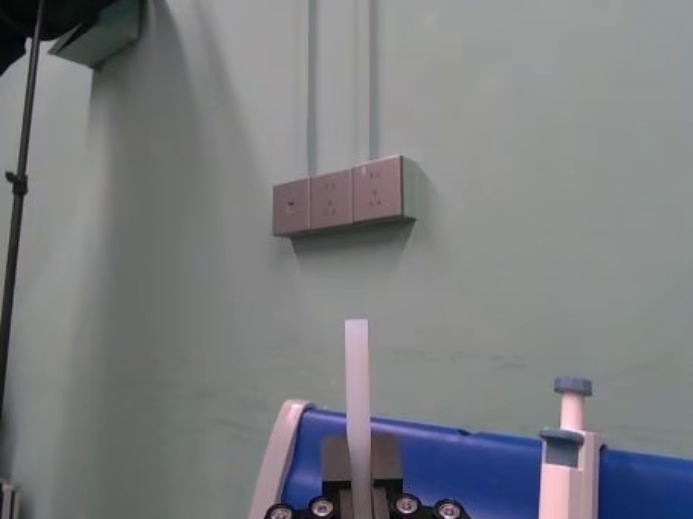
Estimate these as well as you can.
### Is the distance from the camera to the spot at column 8, row 32 smaller than the distance from the camera to the spot at column 103, row 177?
Yes.

### What's the depth to the spot at column 304, row 112?
The z-distance from the camera to the spot at column 304, row 112 is 1041 millimeters.

### Estimate the true distance between the spot at column 341, row 212 and the spot at column 8, row 32.
The spot at column 341, row 212 and the spot at column 8, row 32 sit about 833 millimeters from each other.

### Estimate the camera's range to the spot at column 37, row 284.
The spot at column 37, row 284 is at a depth of 1701 millimeters.

### How far away does the spot at column 666, row 495 sit from the point where this was shot?
The estimated depth of the spot at column 666, row 495 from the camera is 291 millimeters.

